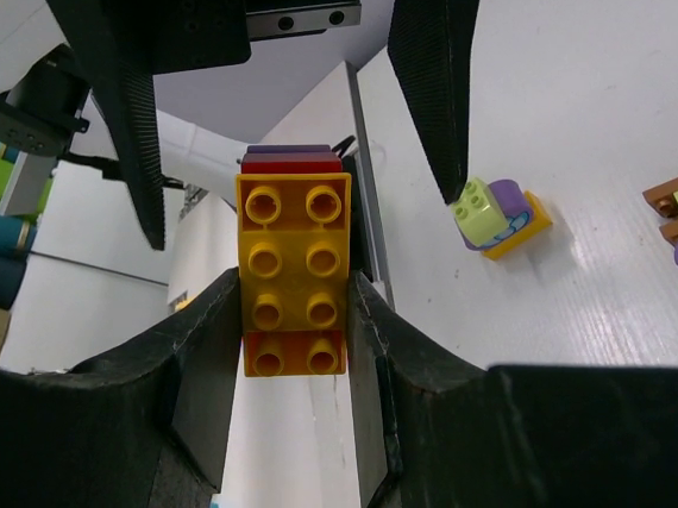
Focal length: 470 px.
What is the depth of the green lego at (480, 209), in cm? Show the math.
Physical span ≈ 3.4 cm
Edge pixels: (457, 223), (495, 201)
Span in the image = √((495 − 457)² + (223 − 201)²) = 44 px
Distance from the camera = focal length × physical span ÷ span in the image = 470 × 3.4 ÷ 44 = 36.3 cm
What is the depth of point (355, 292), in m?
0.121
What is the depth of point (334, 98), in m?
0.747
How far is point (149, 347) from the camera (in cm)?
8.4
